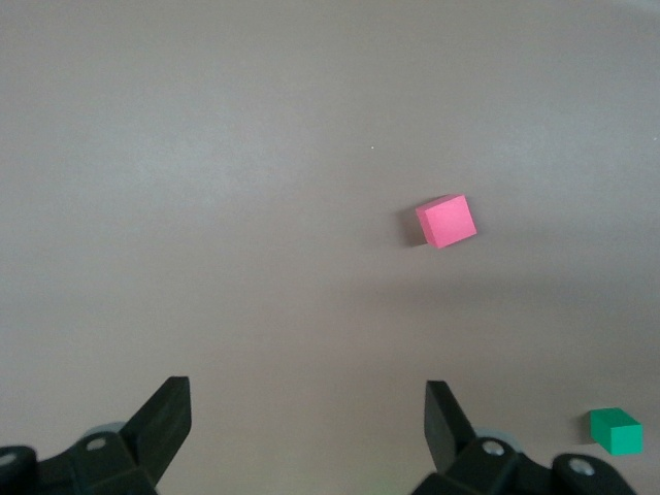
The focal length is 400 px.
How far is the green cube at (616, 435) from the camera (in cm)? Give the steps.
True span ≈ 7.3 cm
Edge pixels: (616, 408), (616, 455)
Span in the image = 455 − 408 = 47 px
Depth = focal length × true span / span in the image = 400 × 7.3 / 47 = 62.1 cm
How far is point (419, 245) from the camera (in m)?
0.63
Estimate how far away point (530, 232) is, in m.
0.63
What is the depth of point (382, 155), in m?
0.60
